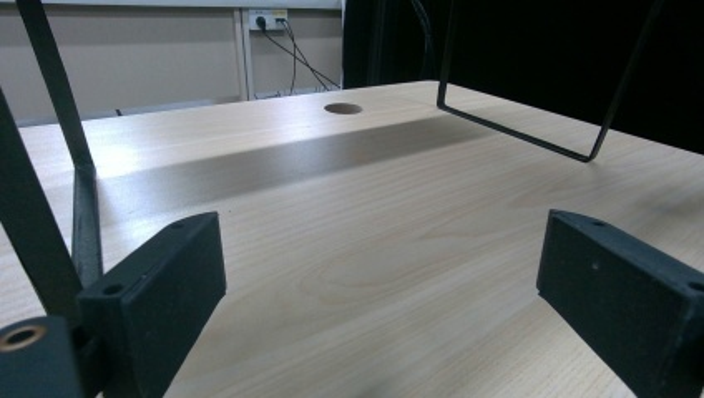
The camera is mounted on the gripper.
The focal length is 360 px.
Estimate how far from the lens the shelf leg seen at <78, 199> is. Report lengths in cm. -> 22.1 centimeters
Please verify whether the lens is less than 50 centimeters from the surface at <140, 19>. True or false? -> false
Where along the depth axis is the surface at <379, 256>, counting from the camera (cm)? -> 19.7 centimeters
I want to know how far the surface at <244, 322> is from the camera. Report lengths in cm. -> 15.3 centimeters
